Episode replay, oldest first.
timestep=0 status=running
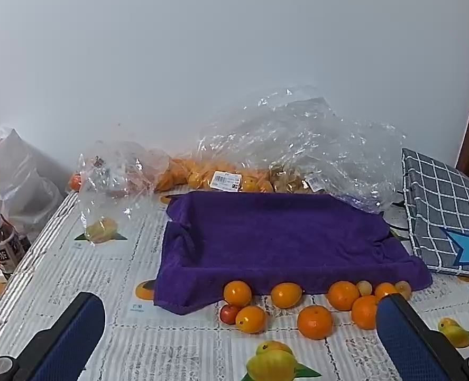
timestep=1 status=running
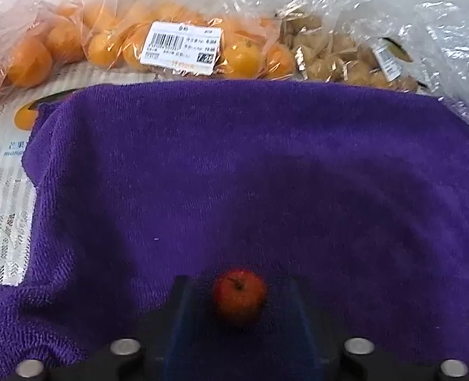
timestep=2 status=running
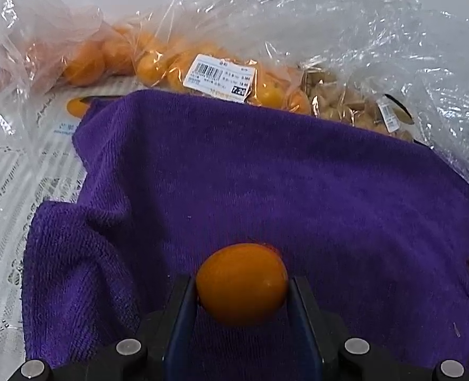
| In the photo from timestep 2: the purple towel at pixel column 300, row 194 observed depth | 8 in. |
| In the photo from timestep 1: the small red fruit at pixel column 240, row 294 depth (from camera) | 5 in. |
